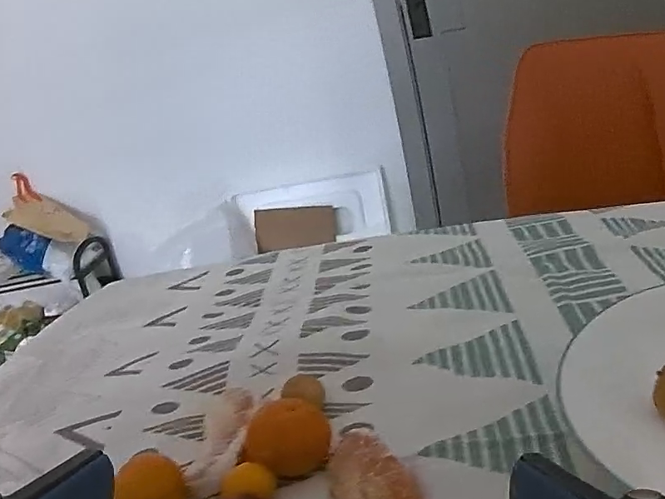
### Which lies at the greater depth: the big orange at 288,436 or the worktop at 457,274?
The worktop.

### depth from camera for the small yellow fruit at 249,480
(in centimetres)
About 29.1 centimetres.

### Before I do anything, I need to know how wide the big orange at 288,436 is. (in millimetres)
About 42 millimetres.

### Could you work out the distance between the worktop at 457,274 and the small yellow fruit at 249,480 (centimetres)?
About 26.8 centimetres.

